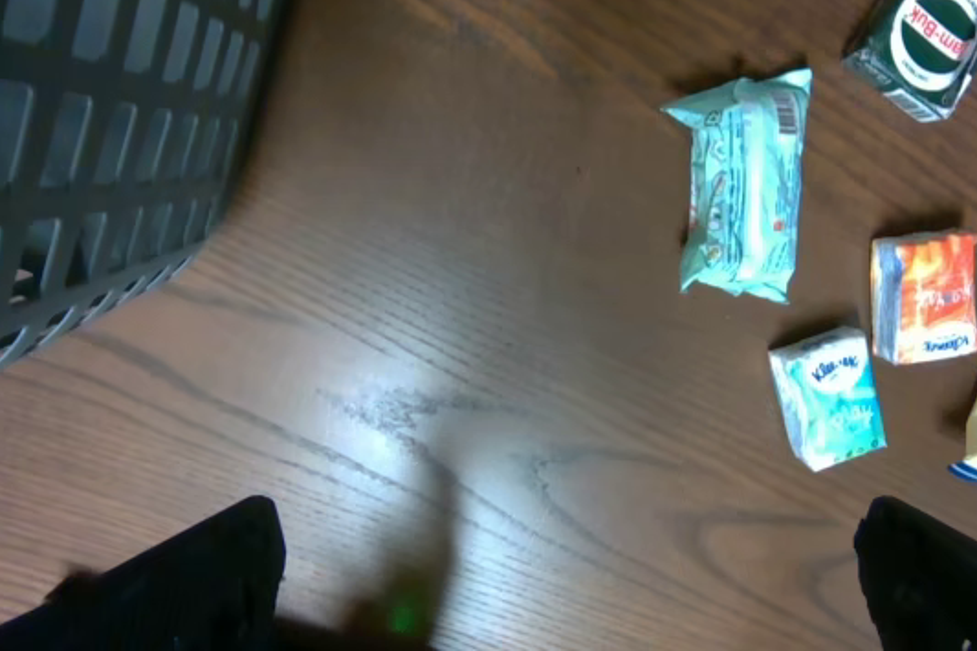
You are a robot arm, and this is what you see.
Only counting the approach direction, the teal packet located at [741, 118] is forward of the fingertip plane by 24 centimeters.
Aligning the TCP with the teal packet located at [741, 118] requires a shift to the right.
